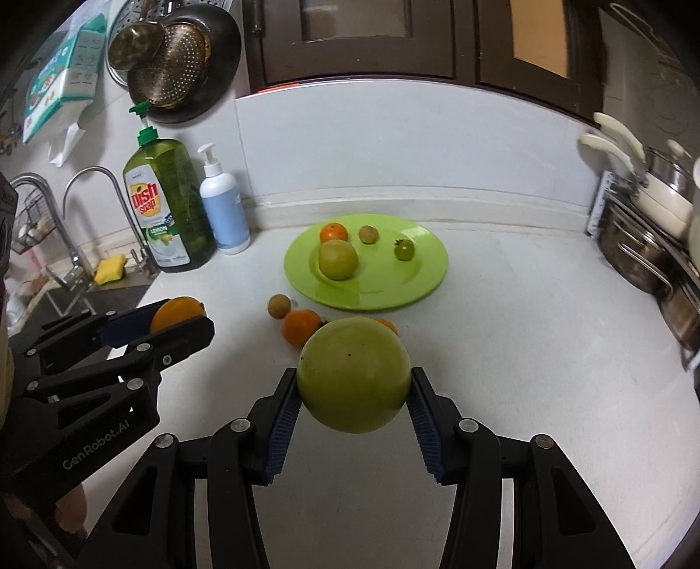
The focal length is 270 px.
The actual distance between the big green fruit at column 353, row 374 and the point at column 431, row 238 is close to 13.2 inches.
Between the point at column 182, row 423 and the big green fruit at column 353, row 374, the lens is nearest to the big green fruit at column 353, row 374.
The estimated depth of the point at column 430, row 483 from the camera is 6.8 inches.
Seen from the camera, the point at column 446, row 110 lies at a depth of 13.3 inches.
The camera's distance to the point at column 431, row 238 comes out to 15.2 inches.
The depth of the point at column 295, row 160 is 15.9 inches.
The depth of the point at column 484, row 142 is 14.5 inches.
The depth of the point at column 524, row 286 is 13.0 inches.
